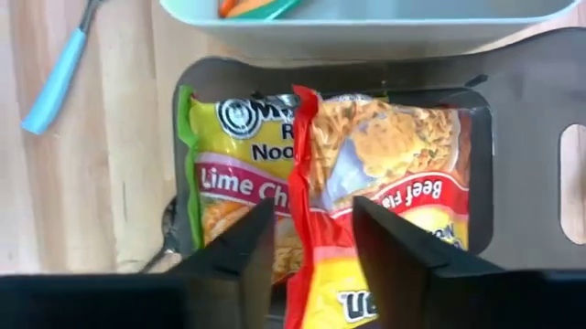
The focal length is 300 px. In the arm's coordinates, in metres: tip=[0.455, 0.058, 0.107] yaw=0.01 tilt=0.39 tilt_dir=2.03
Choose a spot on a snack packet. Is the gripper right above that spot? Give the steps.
Snack packet: at (381, 151)
Where the gripper would land: (321, 206)
Error right in the picture ≈ 0.025 m
Error up in the picture ≈ 0.023 m
Picture right, in the arm's axes = (cos(yaw), sin(yaw)) = (cos(0.01), sin(0.01)) = (1.000, 0.010)
Picture up, in the arm's axes = (-sin(yaw), cos(yaw)) = (-0.010, 1.000)
Move = error right · picture right + error up · picture up = 0.025 · (1.000, 0.010) + 0.023 · (-0.010, 1.000) = (0.025, 0.023) m
New position = tip + move = (0.455, 0.058) + (0.025, 0.023) = (0.480, 0.081) m
Distance to move = √(0.025² + 0.023²) = 0.034 m
Lined up (within 0.02 m)? 0.034 ≥ 0.02, so no
